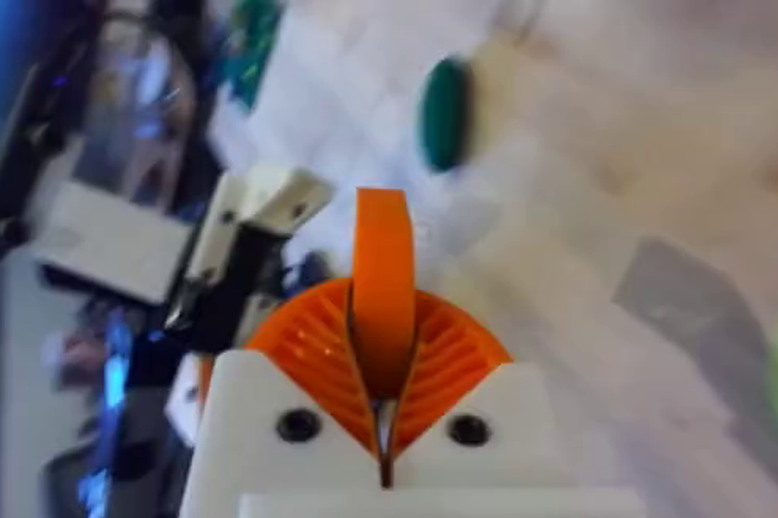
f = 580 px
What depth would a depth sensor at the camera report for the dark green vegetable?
Close to 0.434 metres.
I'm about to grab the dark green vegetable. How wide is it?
Best guess: 0.044 metres.
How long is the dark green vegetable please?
I make the dark green vegetable about 0.088 metres.
